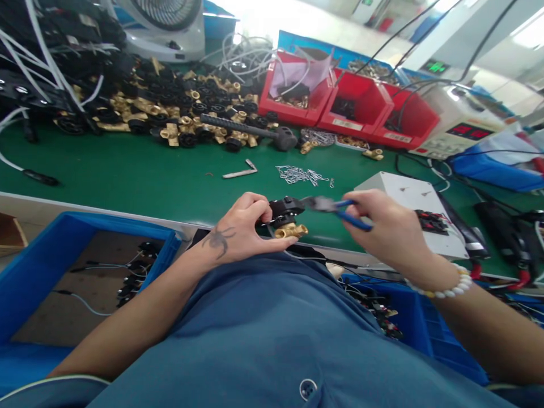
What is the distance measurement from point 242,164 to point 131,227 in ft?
2.00

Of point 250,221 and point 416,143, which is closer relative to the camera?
point 250,221

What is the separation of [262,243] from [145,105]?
380 mm

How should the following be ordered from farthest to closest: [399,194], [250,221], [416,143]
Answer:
[416,143] > [399,194] > [250,221]

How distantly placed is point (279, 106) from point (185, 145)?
26.6cm

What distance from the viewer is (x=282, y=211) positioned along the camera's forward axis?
0.811 feet

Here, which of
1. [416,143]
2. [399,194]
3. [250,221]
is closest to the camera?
[250,221]

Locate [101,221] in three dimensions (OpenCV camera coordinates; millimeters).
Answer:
(-669, 89, 639)

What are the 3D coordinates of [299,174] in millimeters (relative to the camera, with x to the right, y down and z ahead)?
(59, -85, 406)

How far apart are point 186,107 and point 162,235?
24.52 inches

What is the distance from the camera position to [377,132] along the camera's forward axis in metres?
0.52

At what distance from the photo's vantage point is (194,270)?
0.629 ft

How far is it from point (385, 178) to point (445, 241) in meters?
0.16

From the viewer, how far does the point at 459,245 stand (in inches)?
12.15

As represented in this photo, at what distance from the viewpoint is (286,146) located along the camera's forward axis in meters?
0.42

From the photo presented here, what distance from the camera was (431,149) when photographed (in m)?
0.58

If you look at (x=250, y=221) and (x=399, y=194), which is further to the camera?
(x=399, y=194)

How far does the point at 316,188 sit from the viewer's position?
399mm

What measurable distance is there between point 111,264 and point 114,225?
0.29m

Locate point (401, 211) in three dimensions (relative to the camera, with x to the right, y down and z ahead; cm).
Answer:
(12.9, 1.0, 19.3)

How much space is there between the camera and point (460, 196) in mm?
533

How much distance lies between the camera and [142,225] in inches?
25.95
